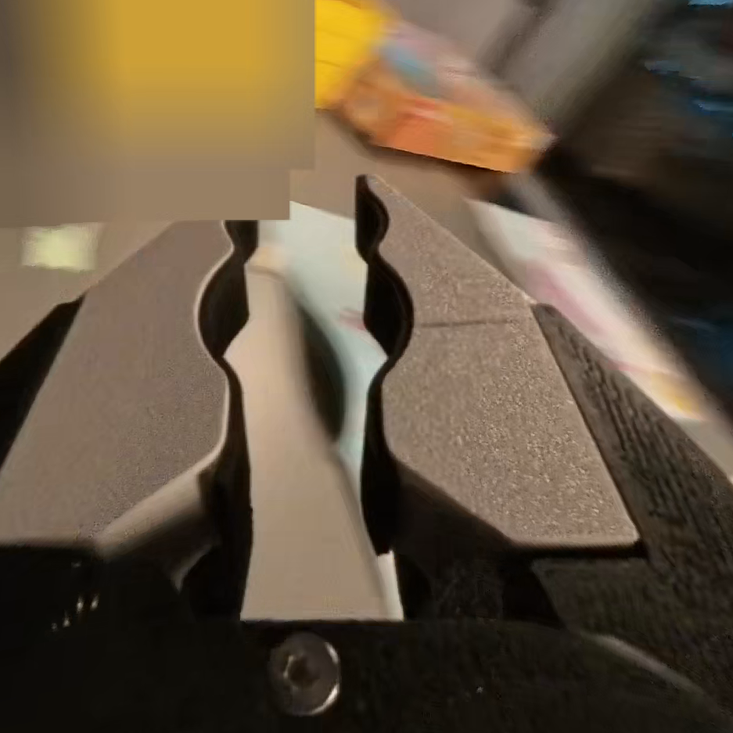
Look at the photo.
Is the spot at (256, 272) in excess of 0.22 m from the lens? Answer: yes
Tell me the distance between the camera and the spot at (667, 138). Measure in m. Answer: 3.772
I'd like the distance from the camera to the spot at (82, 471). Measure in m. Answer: 0.072
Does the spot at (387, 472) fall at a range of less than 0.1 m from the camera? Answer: yes
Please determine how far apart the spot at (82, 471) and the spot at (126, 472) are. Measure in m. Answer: 0.005
